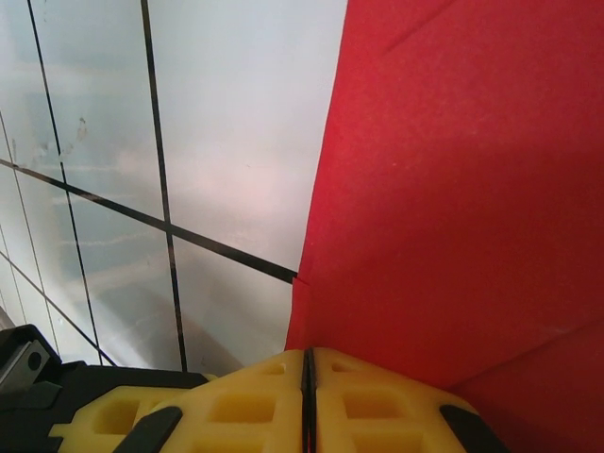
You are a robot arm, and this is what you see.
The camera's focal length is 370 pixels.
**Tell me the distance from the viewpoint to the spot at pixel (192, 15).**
approx. 0.095 metres

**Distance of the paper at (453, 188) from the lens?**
approx. 0.060 metres

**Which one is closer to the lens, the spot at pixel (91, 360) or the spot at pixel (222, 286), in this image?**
the spot at pixel (222, 286)

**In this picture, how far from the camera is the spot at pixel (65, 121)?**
approx. 0.170 metres

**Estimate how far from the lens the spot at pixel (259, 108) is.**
approx. 0.088 metres

